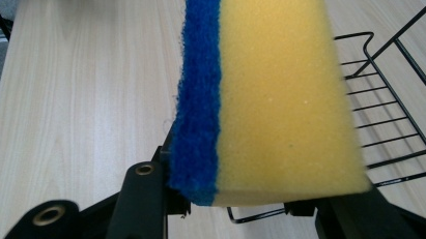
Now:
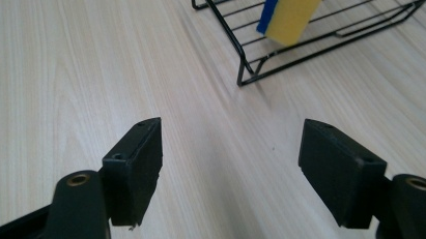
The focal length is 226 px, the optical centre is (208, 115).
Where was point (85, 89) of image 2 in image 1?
[75, 176]
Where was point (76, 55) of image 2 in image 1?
[75, 135]
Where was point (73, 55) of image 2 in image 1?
[72, 134]
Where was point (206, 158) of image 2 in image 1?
out of view
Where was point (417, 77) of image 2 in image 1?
hidden
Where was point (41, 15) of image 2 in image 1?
[54, 82]
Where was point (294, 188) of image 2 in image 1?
out of view
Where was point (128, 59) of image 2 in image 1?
[122, 150]
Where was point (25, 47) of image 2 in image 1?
[31, 116]
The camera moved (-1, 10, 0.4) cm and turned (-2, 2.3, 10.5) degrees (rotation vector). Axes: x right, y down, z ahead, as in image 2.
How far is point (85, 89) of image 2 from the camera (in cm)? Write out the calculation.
Match in image 1: (75, 176)
Lens distortion: small
Corrected for the turn = (75, 176) rotated by (2, -2.3, -10.5) degrees = (77, 193)
Shift in y = 193 − 89 = 104 px
Pixels from centre = 193 − 115 = 78 px
Depth = (focal length × move down − pixels from centre × move ahead) ÷ shift = (226 × 10 − 78 × 0.4) ÷ 104 = (2260 − 31.2) ÷ 104 = 2228.8 ÷ 104 = 21.4 cm
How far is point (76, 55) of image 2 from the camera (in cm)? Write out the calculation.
Match in image 1: (75, 135)
Lens distortion: small
Corrected for the turn = (75, 135) rotated by (2, -2.3, -10.5) degrees = (68, 153)
Shift in y = 153 − 55 = 98 px
Pixels from centre = 153 − 115 = 38 px
Depth = (focal length × move down − pixels from centre × move ahead) ÷ shift = (226 × 10 − 38 × 0.4) ÷ 98 = (2260 − 15.2) ÷ 98 = 2244.8 ÷ 98 = 22.9 cm
